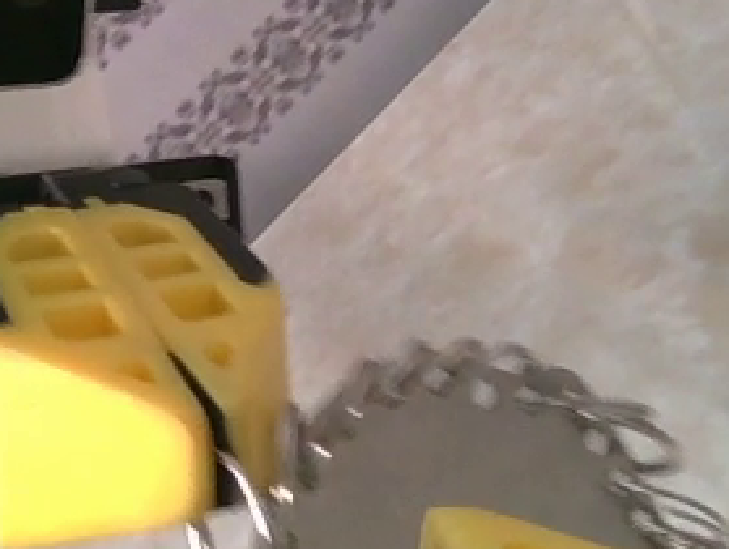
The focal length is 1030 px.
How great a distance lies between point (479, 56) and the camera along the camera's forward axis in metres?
0.771

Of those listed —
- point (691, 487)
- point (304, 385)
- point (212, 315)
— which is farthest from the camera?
point (304, 385)

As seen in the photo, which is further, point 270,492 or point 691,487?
point 691,487

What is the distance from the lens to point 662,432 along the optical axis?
43.9 cm

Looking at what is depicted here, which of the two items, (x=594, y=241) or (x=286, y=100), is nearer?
(x=594, y=241)

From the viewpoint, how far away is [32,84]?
0.628 ft

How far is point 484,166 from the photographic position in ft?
2.211

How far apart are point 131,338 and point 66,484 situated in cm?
2.2

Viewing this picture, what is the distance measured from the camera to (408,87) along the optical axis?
80.7 centimetres

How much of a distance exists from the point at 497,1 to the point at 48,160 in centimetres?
66.4

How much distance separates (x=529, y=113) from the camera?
26.81 inches

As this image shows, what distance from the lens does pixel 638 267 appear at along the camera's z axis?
1.754ft

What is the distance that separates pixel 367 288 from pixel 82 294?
1.666ft

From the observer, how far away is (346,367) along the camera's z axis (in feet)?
2.040

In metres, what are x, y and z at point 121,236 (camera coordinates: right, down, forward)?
(-0.043, -0.007, 0.178)

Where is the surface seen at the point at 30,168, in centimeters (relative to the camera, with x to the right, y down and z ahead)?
(-6.7, -2.1, 19.9)

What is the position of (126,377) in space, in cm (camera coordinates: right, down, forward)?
(-3.2, 1.4, 13.9)

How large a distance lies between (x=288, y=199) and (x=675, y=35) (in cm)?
32.3

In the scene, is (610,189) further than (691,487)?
Yes

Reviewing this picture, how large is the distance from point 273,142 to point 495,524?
2.482 ft

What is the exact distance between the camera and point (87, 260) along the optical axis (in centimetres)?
16.4

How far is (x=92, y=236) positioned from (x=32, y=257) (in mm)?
11

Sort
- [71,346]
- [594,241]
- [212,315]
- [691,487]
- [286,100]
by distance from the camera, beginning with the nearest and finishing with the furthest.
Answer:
[71,346] < [212,315] < [691,487] < [594,241] < [286,100]
